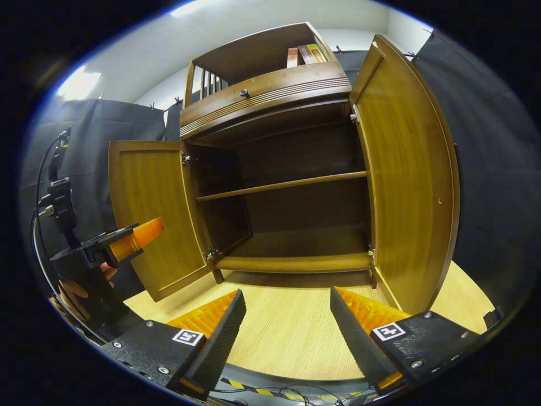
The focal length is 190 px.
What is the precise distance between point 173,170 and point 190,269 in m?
0.406

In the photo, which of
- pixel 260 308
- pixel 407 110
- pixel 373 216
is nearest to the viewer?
pixel 407 110

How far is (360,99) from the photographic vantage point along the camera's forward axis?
280mm

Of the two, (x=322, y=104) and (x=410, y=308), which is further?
(x=322, y=104)

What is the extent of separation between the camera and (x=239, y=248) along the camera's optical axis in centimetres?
81.0

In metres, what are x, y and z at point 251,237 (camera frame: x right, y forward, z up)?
(-0.104, 0.966, -0.211)

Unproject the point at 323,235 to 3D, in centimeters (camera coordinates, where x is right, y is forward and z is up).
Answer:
(23.6, 76.3, -16.3)

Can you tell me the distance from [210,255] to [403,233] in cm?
65.0

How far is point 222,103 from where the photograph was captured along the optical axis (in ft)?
1.624

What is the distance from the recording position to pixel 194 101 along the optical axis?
3.594 feet

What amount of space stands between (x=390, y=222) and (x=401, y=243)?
60 millimetres

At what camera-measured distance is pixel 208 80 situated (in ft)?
2.389

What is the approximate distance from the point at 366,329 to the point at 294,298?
1.686 feet

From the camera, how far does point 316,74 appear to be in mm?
374

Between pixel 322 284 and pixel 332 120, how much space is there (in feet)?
2.158

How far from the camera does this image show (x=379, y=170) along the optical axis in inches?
11.79

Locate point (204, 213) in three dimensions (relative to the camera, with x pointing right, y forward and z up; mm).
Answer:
(-261, 676, -45)

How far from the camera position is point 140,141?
432mm

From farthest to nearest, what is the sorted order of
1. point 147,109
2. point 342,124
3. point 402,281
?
point 147,109 > point 342,124 > point 402,281

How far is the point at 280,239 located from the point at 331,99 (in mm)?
691

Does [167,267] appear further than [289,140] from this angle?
No

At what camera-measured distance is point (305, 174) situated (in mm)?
820
